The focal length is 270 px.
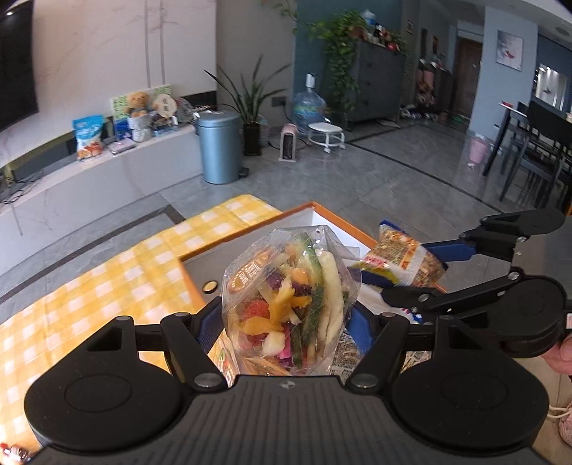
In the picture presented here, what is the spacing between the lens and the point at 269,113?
200.4 centimetres

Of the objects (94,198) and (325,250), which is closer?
(325,250)

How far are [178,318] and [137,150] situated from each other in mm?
1417

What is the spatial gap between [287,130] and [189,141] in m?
0.631

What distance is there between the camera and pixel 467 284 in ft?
3.012

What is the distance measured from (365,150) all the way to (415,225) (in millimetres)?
996

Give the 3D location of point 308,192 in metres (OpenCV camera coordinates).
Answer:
(0.117, -0.255, 1.427)

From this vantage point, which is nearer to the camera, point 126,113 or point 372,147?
point 126,113

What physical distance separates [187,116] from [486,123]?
12.819ft

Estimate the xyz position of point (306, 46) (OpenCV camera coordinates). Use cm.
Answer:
(16.6, -163.8, 182.7)

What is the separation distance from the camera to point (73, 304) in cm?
33.0

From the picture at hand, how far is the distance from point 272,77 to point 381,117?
5.499 feet

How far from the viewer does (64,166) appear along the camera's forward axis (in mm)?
1073

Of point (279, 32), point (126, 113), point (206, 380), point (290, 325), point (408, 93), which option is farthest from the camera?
point (408, 93)

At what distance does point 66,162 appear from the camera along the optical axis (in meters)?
1.086

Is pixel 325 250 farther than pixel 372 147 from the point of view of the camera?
No

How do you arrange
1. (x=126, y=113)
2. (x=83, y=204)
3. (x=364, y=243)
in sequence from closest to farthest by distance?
1. (x=364, y=243)
2. (x=83, y=204)
3. (x=126, y=113)

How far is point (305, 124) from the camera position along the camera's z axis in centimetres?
202.2

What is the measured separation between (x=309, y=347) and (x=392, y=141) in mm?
2588

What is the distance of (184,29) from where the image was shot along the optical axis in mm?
1166

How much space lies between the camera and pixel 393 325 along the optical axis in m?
0.091

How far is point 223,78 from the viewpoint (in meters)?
1.558

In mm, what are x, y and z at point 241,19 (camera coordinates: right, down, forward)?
(-321, -1538, 1378)
